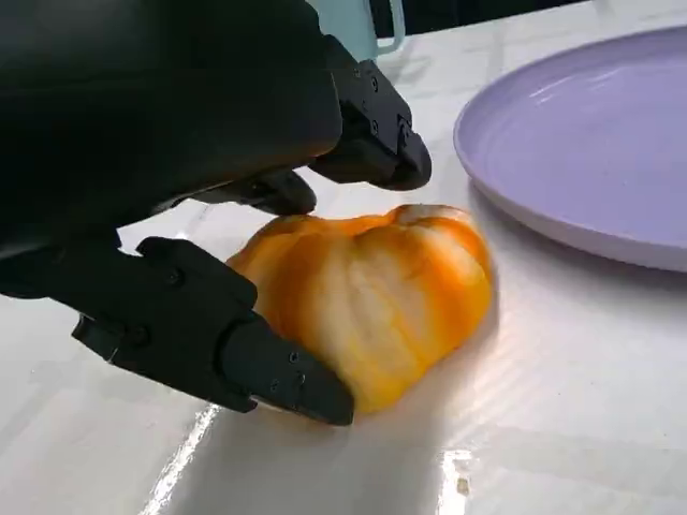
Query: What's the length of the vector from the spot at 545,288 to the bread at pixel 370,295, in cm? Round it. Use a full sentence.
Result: Between the spot at 545,288 and the bread at pixel 370,295, the distance is 7cm.
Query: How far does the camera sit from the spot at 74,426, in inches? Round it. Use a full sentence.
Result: The distance between the lens and the spot at 74,426 is 7in.
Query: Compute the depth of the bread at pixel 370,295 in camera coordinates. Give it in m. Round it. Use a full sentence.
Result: Relative to the camera, the bread at pixel 370,295 sits at a depth of 0.13m.
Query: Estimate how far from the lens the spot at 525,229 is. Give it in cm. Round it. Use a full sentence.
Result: In this image, the depth of the spot at 525,229 is roughly 18cm.
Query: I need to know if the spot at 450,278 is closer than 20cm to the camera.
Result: Yes
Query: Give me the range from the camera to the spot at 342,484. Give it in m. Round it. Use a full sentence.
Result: The spot at 342,484 has a depth from the camera of 0.13m.
